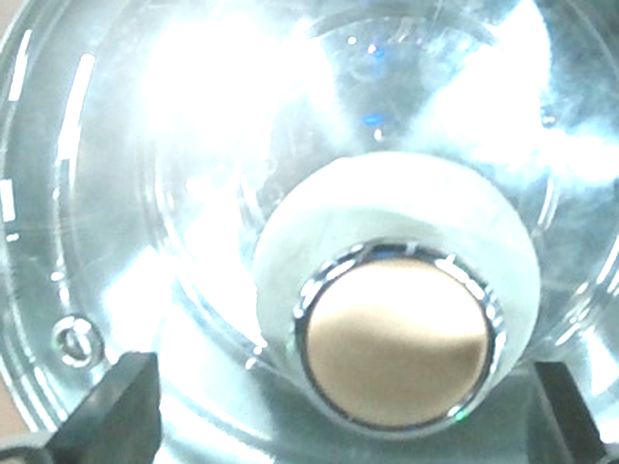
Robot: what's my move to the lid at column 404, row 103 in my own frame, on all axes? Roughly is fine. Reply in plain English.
It's 1 cm to the right, 6 cm up and 7 cm forward.

